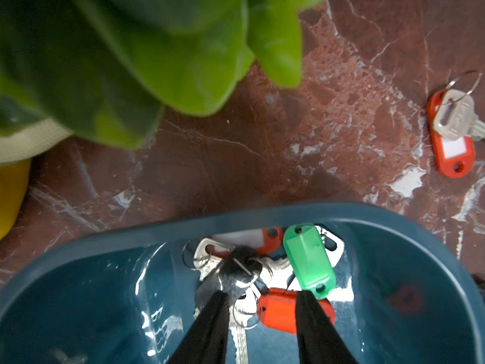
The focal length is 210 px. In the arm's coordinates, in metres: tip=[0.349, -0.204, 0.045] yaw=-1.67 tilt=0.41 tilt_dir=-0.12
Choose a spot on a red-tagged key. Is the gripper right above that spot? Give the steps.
Red-tagged key: pixel (276, 306)
Going straight down, the gripper lands at: (261, 272)
Error right in the picture ≈ 0.009 m
Error up in the picture ≈ -0.019 m
Picture right, in the arm's axes = (cos(yaw), sin(yaw)) = (cos(-1.67), sin(-1.67)) = (-0.099, -0.995)
Picture up, in the arm's axes = (-sin(yaw), cos(yaw)) = (0.995, -0.099)
Move = error right × picture right + error up × picture up = 0.009 × (-0.099, -0.995) + (-0.019) × (0.995, -0.099) = (-0.020, -0.007) m
Goal = tip + move = (0.349, -0.204) + (-0.020, -0.007) = (0.329, -0.211) m
Length of the move = √((-0.020)² + (-0.007)²) = 0.021 m
Lined up (within 0.02 m)? 0.021 ≥ 0.02, so no
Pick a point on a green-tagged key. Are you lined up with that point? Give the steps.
Green-tagged key: pixel (303, 242)
Going straight down, the gripper lands at: (261, 272)
Error right in the picture ≈ 0.024 m
Error up in the picture ≈ 0.018 m
Picture right, in the arm's axes = (cos(yaw), sin(yaw)) = (cos(-1.67), sin(-1.67)) = (-0.099, -0.995)
Picture up, in the arm's axes = (-sin(yaw), cos(yaw)) = (0.995, -0.099)
Move = error right × picture right + error up × picture up = 0.024 × (-0.099, -0.995) + 0.018 × (0.995, -0.099) = (0.016, -0.026) m
Goal = tip + move = (0.349, -0.204) + (0.016, -0.026) = (0.365, -0.230) m
Length of the move = √(0.016² + (-0.026)²) = 0.031 m
Lined up (within 0.02 m)? 0.031 ≥ 0.02, so no
